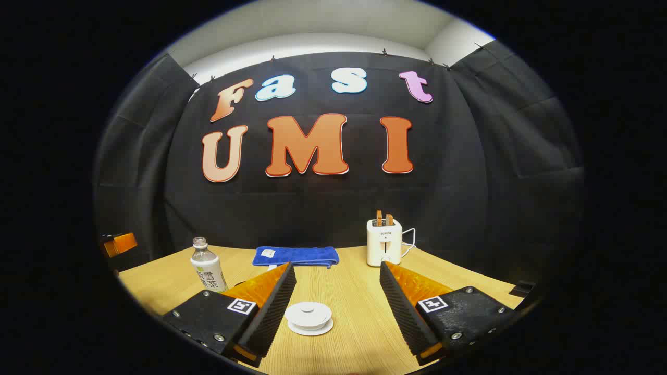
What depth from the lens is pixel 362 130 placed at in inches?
28.74

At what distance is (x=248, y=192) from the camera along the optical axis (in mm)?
698

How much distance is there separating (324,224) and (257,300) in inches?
26.34

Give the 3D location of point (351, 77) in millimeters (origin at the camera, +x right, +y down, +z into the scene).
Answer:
(107, -743, 739)

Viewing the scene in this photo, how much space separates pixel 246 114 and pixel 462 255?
1.442 metres

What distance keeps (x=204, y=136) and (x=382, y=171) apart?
99.5 centimetres

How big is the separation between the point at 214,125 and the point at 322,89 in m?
0.643

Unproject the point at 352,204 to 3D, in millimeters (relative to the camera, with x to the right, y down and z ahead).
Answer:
(86, 65, 744)

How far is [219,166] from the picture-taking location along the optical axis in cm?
69.1

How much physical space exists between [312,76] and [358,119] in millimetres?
427

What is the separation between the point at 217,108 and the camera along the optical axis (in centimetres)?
71.0

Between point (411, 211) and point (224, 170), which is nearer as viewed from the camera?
point (224, 170)

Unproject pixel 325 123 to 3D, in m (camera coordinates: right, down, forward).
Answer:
(-0.034, -0.358, 0.709)

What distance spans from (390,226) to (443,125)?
0.781 meters

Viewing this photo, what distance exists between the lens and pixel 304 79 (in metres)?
0.735

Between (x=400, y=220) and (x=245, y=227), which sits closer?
(x=245, y=227)

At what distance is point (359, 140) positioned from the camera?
0.730m

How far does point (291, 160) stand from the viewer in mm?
711

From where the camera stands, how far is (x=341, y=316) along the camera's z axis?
0.818 feet

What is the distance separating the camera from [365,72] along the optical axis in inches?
28.95
